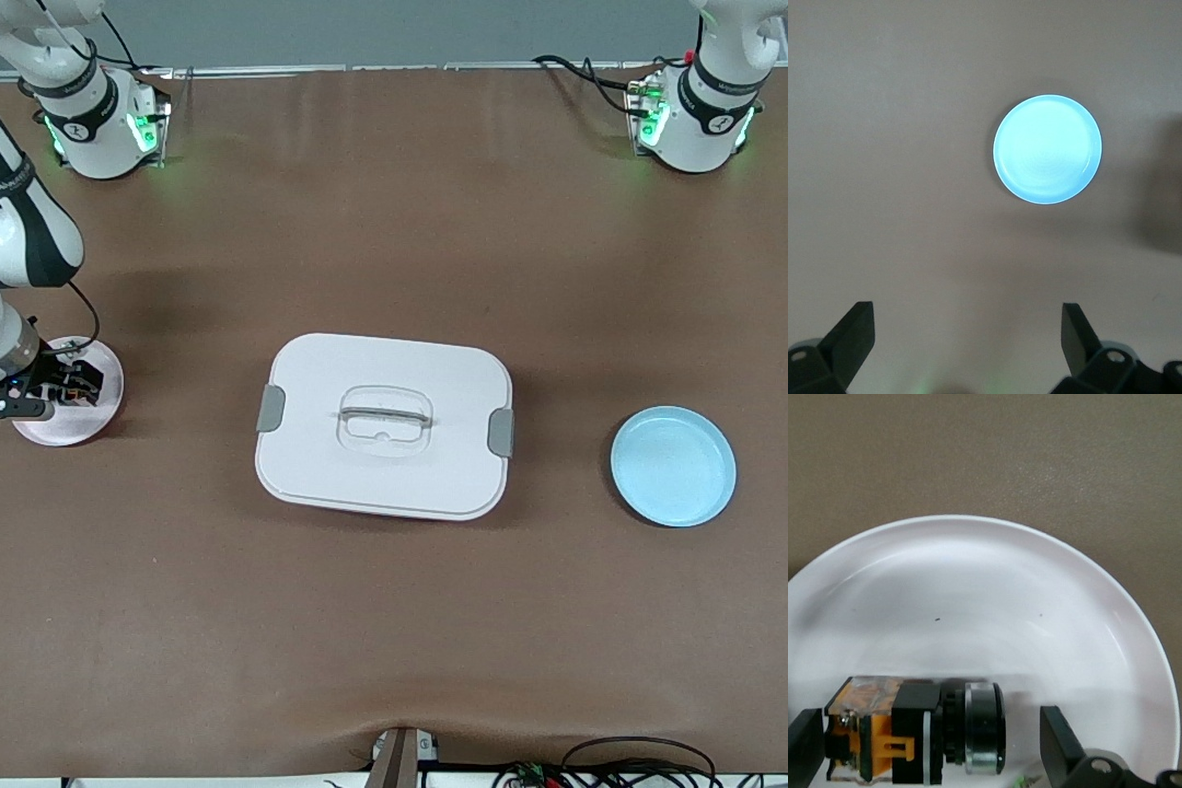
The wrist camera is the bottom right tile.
Should you shift left or right to be lined up with the pink plate at x=954, y=587?
Answer: right
What depth would a depth sensor at the camera report for the pink plate at x=954, y=587 in millimetres?
Answer: 159 mm
How far do I shift left or right to line up with the orange switch at x=915, y=731 in millimetres?
Answer: 4 mm left
